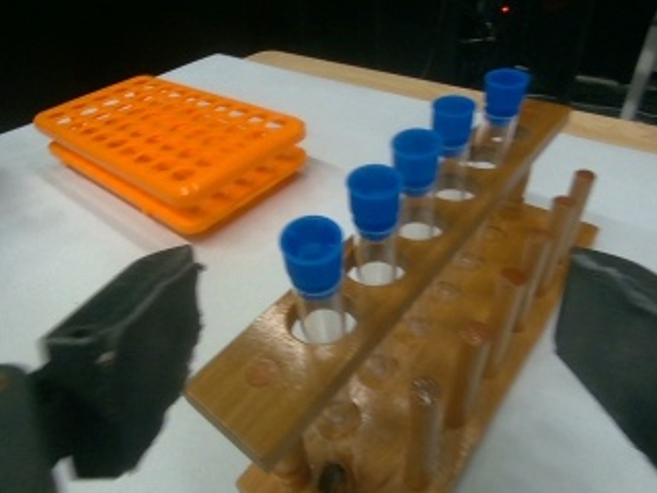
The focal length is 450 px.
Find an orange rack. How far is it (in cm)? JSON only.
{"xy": [185, 148], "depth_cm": 33.2}
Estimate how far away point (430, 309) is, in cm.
23.5
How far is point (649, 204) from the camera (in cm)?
30.8
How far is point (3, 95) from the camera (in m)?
0.82
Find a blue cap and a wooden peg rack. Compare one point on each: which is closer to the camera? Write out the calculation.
Blue cap: pixel (372, 179), depth: about 13.3 cm
Wooden peg rack: pixel (448, 323), depth: about 22.7 cm
Comparison: 13.3 < 22.7
Closer: blue cap
